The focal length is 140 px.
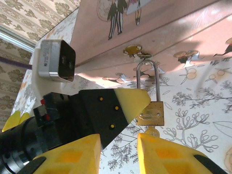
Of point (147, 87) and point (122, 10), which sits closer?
point (122, 10)

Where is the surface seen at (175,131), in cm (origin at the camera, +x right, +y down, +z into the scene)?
(7.0, 5.3, 16.8)

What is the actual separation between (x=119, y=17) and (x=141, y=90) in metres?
0.09

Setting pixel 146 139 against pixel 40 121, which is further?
pixel 40 121

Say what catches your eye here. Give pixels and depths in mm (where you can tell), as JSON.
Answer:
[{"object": "flowery counter", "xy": [203, 108], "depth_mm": 157}, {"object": "little hasp", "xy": [132, 48], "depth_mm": 153}, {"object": "key", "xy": [152, 132]}, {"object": "pink tin box", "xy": [145, 22], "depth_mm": 139}, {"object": "padlock", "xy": [150, 113], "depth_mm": 147}]

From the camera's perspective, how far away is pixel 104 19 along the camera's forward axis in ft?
0.63

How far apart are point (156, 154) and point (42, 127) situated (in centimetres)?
9.4

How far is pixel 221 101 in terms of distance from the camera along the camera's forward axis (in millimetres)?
149

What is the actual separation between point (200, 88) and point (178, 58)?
4.4 cm

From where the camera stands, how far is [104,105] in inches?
5.27

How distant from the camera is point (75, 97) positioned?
5.55 inches

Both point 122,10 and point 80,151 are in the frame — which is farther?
point 122,10

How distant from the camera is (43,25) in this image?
2.110ft

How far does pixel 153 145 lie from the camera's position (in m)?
0.07

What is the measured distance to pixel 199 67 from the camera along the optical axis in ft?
0.57

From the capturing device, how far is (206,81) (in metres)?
0.16

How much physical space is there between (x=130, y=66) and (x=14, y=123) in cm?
41.3

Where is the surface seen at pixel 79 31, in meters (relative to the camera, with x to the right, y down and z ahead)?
(-0.061, -0.090, 0.231)
